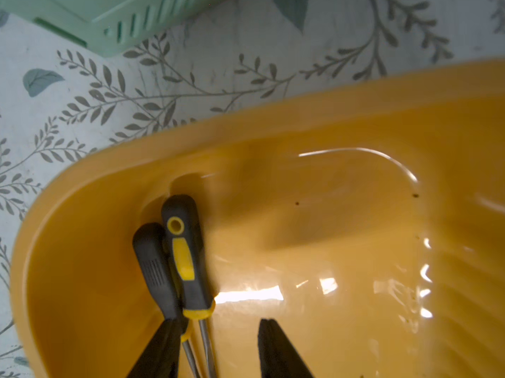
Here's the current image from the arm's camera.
Prompt: Looking at this frame, how far are the fingertips from the mint-green book organiser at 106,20 in millimeters? Format: JSON
Response: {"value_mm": 120}

Prompt: Before grasping the black-and-yellow-handled steel file at 179,211, what lateral and vertical alignment move is needed in millimeters? Format: JSON Use signs: + is right and down.
Response: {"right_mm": -20, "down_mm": -34}

Prompt: How much reach is still needed along the approach axis to get level with the black-and-yellow-handled steel file at 179,211 in millimeters? Format: JSON
Response: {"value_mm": 31}

